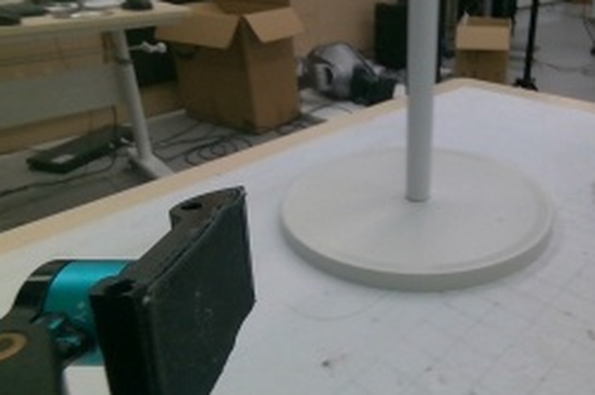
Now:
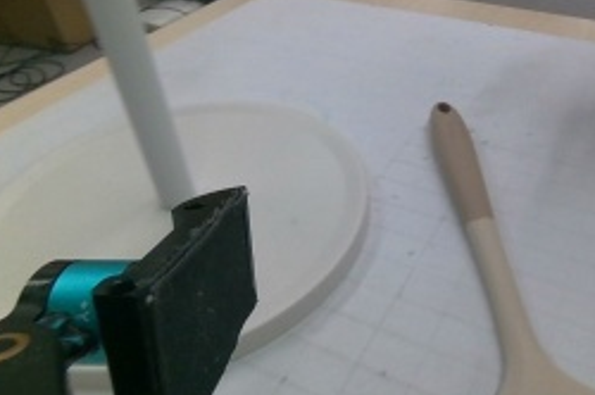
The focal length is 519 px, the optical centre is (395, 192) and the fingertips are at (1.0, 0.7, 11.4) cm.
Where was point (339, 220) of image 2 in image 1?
[532, 223]
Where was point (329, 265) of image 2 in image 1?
[521, 249]
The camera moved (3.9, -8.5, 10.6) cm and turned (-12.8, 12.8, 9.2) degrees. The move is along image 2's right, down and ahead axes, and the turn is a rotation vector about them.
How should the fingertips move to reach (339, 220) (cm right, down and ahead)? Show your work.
In image 1: (532, 223)
Lens distortion: small
Corrected for the turn = (532, 223) rotated by (12.8, -12.8, -9.2) degrees = (408, 94)
Parallax in y = 94 - 220 = -126 px
Pixels from centre = 94 - 192 = -98 px
Depth = (focal length · move down - pixels from centre · move ahead) / parallax = (519 · (-8.5) - (-98) · 10.6) / (-126) = (-4411.5 - (-1038.8)) / (-126) = -3372.7 / (-126) = 26.8 cm
Right of the camera = (x - centre x) · depth / focal length = (339 - 395) · 26.8 / 519 = -2.9 cm
Down from the camera = (y - centre y) · depth / focal length = (220 - 192) · 26.8 / 519 = 1.4 cm
Offset = (right, down, depth) - fingertips = (-2.9, 1.4, 26.8) - (1.0, 0.7, 11.4) = (-3.9, 0.7, 15.4) cm
Would the fingertips close on that exact spot? no
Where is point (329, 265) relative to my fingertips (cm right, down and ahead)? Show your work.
In image 1: (521, 249)
Lens distortion: small
Corrected for the turn = (521, 249) rotated by (12.8, -12.8, -9.2) degrees = (401, 121)
Parallax in y = 121 - 265 = -144 px
Pixels from centre = 121 - 192 = -71 px
Depth = (focal length · move down - pixels from centre · move ahead) / parallax = (519 · (-8.5) - (-71) · 10.6) / (-144) = (-4411.5 - (-752.6)) / (-144) = -3658.9 / (-144) = 25.4 cm
Right of the camera = (x - centre x) · depth / focal length = (329 - 395) · 25.4 / 519 = -3.2 cm
Down from the camera = (y - centre y) · depth / focal length = (265 - 192) · 25.4 / 519 = 3.6 cm
Offset = (right, down, depth) - fingertips = (-3.2, 3.6, 25.4) - (1.0, 0.7, 11.4) = (-4.2, 2.9, 14.0) cm
Would the fingertips close on that exact spot? no
